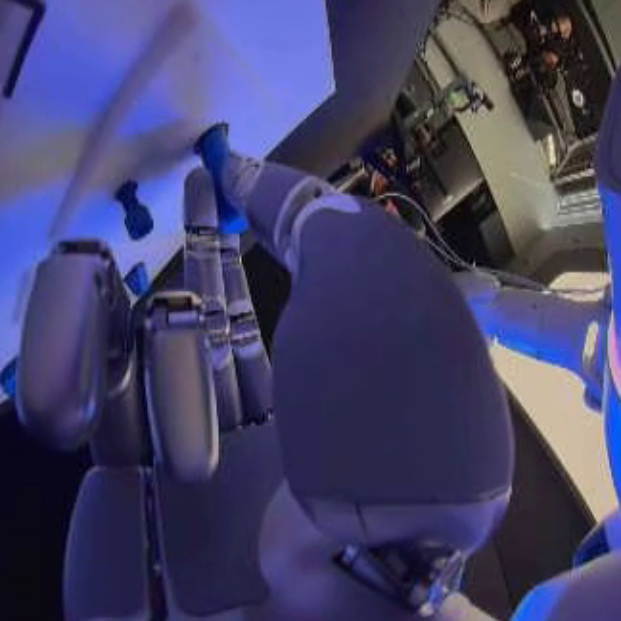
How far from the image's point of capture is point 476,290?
420 mm

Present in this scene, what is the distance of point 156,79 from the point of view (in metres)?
0.065

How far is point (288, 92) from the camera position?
146mm

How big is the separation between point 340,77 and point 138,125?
17.1 centimetres

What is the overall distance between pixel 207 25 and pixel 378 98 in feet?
1.046

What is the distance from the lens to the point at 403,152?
51.6 centimetres

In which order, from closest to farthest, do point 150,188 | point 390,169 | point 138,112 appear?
point 138,112 → point 150,188 → point 390,169

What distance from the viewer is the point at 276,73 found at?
118 millimetres

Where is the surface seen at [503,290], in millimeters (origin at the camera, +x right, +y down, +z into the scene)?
(353, -19, 401)

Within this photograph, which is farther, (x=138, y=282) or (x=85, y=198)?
(x=138, y=282)

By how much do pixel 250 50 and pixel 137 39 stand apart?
0.056m

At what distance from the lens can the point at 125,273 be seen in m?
0.174

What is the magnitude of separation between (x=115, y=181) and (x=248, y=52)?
0.077 meters

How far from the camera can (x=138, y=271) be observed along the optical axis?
0.176 metres

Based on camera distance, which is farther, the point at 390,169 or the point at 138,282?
the point at 390,169

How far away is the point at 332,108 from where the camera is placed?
0.228 meters

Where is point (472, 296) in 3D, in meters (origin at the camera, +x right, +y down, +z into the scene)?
(0.295, -0.014, 0.421)

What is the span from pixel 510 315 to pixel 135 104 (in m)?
0.532

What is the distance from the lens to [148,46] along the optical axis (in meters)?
0.053

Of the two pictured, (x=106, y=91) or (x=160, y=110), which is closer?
(x=106, y=91)

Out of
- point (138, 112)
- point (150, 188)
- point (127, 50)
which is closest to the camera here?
point (127, 50)

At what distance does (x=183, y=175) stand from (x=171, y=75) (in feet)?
0.216

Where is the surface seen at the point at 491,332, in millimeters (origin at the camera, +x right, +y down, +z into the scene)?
(336, 41, 418)
